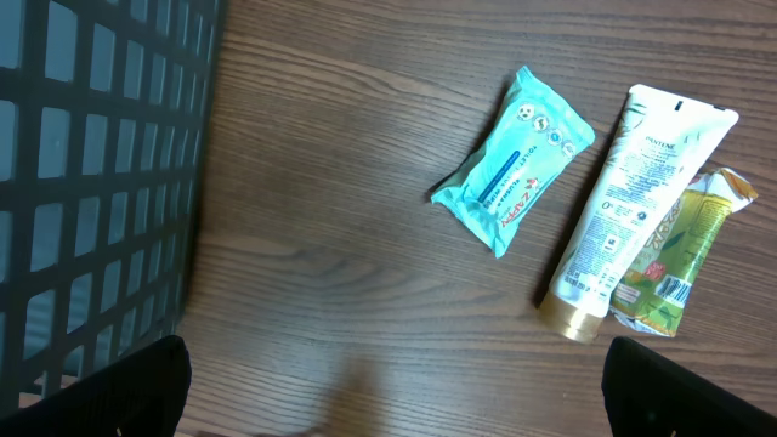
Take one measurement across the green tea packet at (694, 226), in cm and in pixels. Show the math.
Real size ~ 14.1 cm
Opposite edges: (634, 329), (729, 169)
Apparent size = sqrt((729 - 634)**2 + (329 - 169)**2) = 186 px
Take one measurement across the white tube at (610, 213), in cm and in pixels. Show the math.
Real size ~ 20.5 cm
Opposite edges: (545, 312), (687, 98)
Apparent size = sqrt((687 - 545)**2 + (312 - 98)**2) = 257 px
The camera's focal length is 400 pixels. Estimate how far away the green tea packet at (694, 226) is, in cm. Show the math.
Distance from the camera = focal length * real size / apparent size = 400 * 14.1 / 186 = 30.3 cm
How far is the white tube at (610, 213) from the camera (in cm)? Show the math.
Distance from the camera = focal length * real size / apparent size = 400 * 20.5 / 257 = 31.9 cm
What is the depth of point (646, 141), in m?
0.31
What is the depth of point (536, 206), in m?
0.34
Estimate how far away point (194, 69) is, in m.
0.26
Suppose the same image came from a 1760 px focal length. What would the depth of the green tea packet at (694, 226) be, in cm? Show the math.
Distance from the camera = focal length * real size / apparent size = 1760 * 14.1 / 186 = 133.4 cm
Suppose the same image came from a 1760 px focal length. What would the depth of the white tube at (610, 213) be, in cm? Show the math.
Distance from the camera = focal length * real size / apparent size = 1760 * 20.5 / 257 = 140.4 cm
